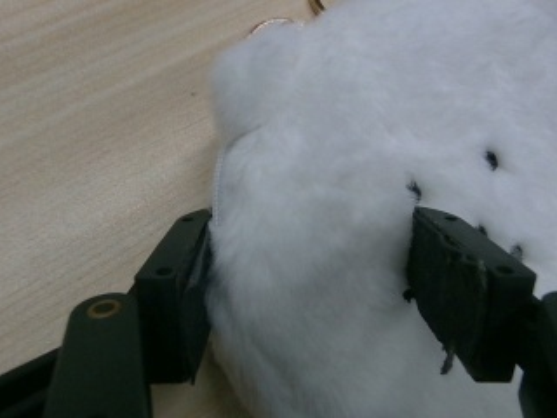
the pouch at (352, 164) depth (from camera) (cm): 8.6
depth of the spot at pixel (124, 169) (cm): 11.1
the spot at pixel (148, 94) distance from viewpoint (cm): 11.7
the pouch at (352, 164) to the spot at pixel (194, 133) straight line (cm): 5.5
